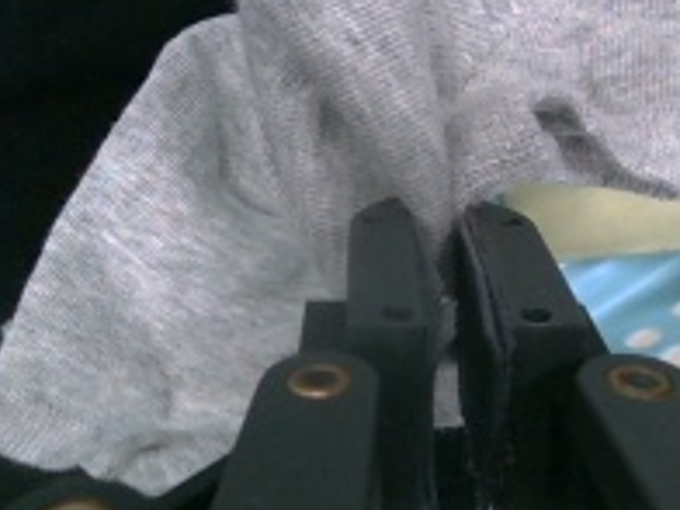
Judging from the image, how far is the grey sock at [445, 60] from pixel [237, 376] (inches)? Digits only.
3.3
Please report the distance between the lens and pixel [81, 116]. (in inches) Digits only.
6.7
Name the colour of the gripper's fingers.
The gripper's fingers are black.
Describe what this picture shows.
A black two-fingered gripper is closed around a piece of soft light grey knit fabric, with pale yellow and white-dotted blue material partly visible at the right and a dark area at the upper left.
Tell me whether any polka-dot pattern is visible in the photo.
Yes, there is a polka-dot pattern at the right edge.
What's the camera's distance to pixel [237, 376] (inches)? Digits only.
6.4
